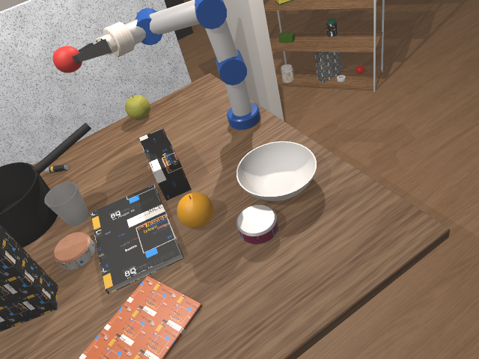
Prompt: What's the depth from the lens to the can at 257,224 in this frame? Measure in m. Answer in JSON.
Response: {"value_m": 0.841}

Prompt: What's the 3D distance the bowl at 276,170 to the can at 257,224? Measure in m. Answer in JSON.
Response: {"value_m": 0.193}

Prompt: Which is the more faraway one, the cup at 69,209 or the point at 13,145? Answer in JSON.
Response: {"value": "point at 13,145"}

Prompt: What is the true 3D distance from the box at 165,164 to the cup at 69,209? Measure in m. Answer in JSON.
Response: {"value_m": 0.247}

